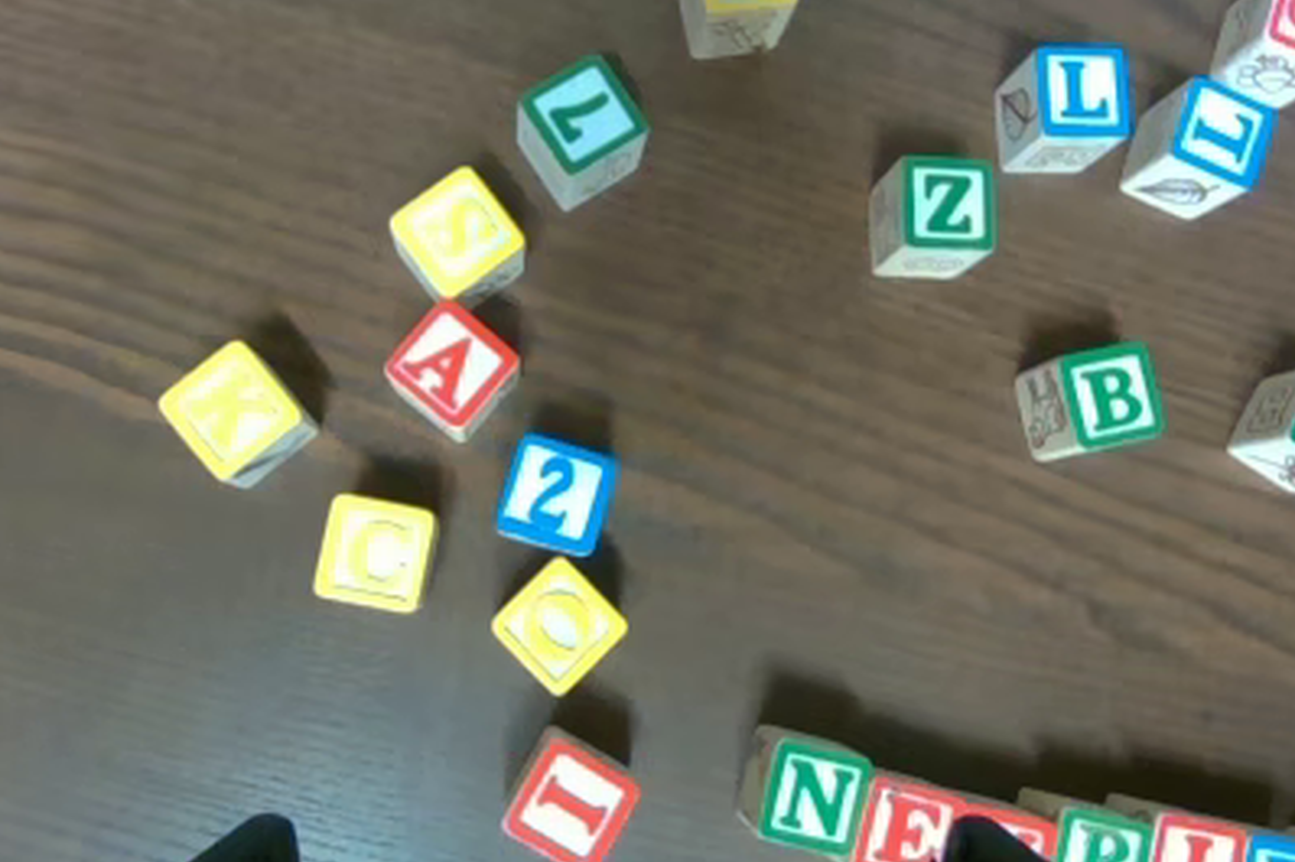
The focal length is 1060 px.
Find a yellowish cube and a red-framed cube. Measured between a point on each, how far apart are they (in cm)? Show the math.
Yellowish cube: at (453, 229), depth ≈ 31.3 cm
Red-framed cube: at (577, 795), depth ≈ 30.4 cm
Difference in the image plane ≈ 16.9 cm
Depth difference = 31.3 − 30.4 = 0.9 cm
Straight-line distance = √(difference in the image plane² + depth difference²) = √(16.9² + 0.9²) = 16.9 cm
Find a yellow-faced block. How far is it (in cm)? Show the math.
Position in the image: (561, 629)
Edges: (523, 589), (596, 663)
Size in the image = √((596 − 523)² + (663 − 589)²) = 104 px
Physical size ≈ 3.0 cm
Depth = focal length × physical size / size in the image = 1060 × 3.0 / 104 = 30.6 cm
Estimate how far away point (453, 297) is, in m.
0.31
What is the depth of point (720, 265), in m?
0.35
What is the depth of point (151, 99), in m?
0.34
